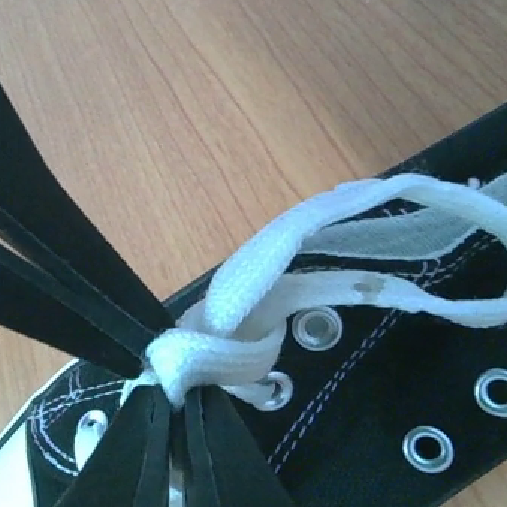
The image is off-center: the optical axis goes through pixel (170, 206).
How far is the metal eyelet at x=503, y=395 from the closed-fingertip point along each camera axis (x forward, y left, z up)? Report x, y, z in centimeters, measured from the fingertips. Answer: (1.2, -6.1, -0.1)
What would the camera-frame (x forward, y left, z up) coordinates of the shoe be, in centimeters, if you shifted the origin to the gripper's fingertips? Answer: (2.0, -4.4, -0.4)
